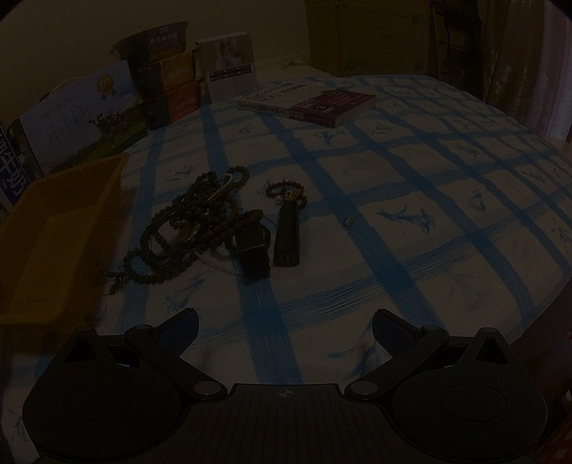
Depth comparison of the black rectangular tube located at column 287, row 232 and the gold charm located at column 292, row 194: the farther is the gold charm.
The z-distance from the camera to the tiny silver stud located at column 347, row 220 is 26.8 centimetres.
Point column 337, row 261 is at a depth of 23.3 centimetres.
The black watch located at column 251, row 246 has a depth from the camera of 21.3 centimetres.
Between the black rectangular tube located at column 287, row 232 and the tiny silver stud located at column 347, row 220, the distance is 6.6 centimetres.
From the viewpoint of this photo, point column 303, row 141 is 40.2 centimetres away.
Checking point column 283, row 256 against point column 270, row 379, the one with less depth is point column 270, row 379.
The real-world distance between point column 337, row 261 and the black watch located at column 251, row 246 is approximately 7.8 centimetres.
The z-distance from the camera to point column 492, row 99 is 116.3 centimetres.
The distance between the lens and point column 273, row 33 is 96.9 centimetres.
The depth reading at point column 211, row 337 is 19.2 centimetres.
